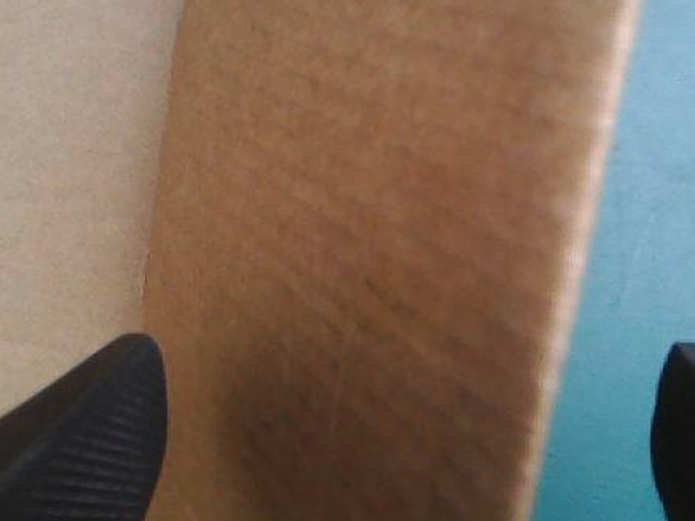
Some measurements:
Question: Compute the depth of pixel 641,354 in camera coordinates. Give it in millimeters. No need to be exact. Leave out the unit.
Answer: 189

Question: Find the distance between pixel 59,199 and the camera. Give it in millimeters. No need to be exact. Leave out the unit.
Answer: 184

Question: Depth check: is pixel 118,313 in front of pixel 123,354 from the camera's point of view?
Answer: no

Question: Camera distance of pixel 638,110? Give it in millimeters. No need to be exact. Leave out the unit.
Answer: 175

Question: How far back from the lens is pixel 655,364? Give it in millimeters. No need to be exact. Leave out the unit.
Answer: 189

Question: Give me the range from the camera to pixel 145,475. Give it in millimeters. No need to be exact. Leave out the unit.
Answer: 119

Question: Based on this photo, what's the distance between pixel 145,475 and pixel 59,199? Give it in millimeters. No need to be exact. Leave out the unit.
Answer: 87

